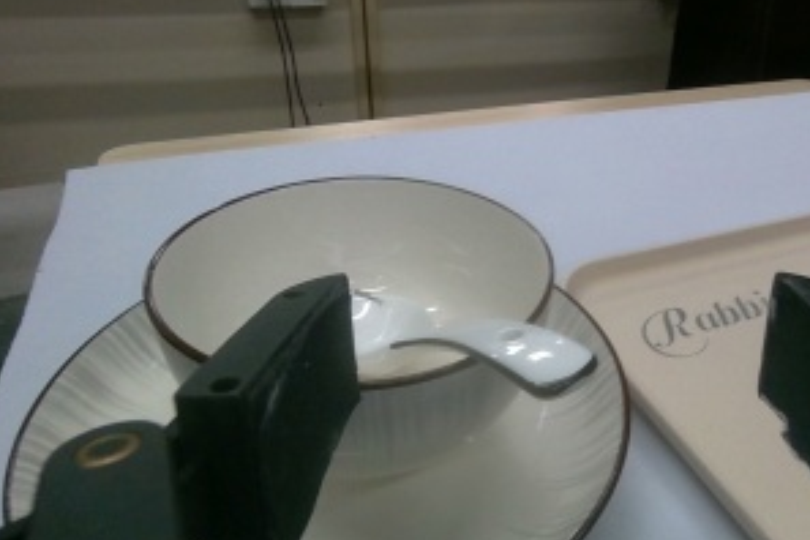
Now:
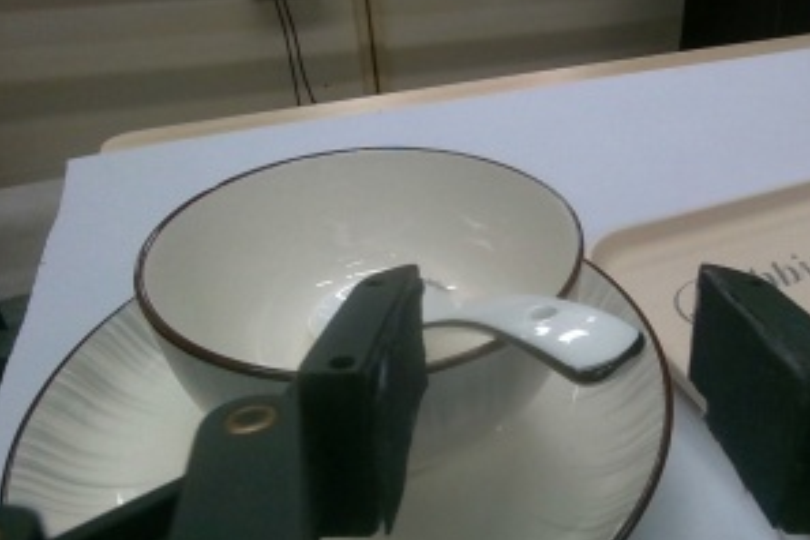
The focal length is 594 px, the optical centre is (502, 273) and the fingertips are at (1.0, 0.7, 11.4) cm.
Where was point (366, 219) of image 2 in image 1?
[359, 242]
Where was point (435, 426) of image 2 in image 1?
[410, 434]
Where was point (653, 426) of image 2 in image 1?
[612, 443]
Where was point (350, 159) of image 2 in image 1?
[345, 187]
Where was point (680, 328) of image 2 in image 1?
[643, 355]
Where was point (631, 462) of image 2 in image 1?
[591, 475]
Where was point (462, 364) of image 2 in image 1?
[437, 377]
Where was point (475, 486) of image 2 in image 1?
[446, 494]
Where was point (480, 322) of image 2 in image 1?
[456, 341]
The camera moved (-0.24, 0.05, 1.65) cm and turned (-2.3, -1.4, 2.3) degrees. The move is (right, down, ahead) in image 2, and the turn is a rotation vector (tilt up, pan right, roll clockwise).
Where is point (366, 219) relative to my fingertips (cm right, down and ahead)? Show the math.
Match in image 1: (359, 242)
Lens distortion: small
With the camera's turn undone = (359, 242) rotated by (2.3, 1.4, -2.3) degrees = (372, 224)
Shift in x = 372 - 366 = 6 px, too small to triangulate
Estimated depth ~ 20.9 cm
Right of the camera = (x - centre x) * depth / focal length = (366 - 502) * 20.9 / 594 = -4.8 cm
Down from the camera = (y - centre y) * depth / focal length = (219 - 273) * 20.9 / 594 = -1.9 cm
From the fingertips = (right, down, depth) - fingertips = (-4.8, -1.9, 20.9) - (1.0, 0.7, 11.4) = (-5.8, -2.6, 9.5) cm
Is that point where the fingertips would close? no
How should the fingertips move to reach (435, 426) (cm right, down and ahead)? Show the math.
Match in image 1: (410, 434)
Lens distortion: small
With the camera's turn undone = (410, 434) rotated by (2.3, 1.4, -2.3) degrees = (432, 411)
Shift in y = 411 - 426 = -15 px
Pixels from centre = 411 - 273 = 138 px
Depth = (focal length * move down - pixels from centre * move ahead) / shift = (594 * 0.05 - 138 * 1.65) / (-15) = (29.7 - 227.7) / (-15) = -198 / (-15) = 13.2 cm
Right of the camera = (x - centre x) * depth / focal length = (435 - 502) * 13.2 / 594 = -1.5 cm
Down from the camera = (y - centre y) * depth / focal length = (426 - 273) * 13.2 / 594 = 3.4 cm
From the fingertips = (right, down, depth) - fingertips = (-1.5, 3.4, 13.2) - (1.0, 0.7, 11.4) = (-2.5, 2.7, 1.8) cm
Is that point where the fingertips would close? no
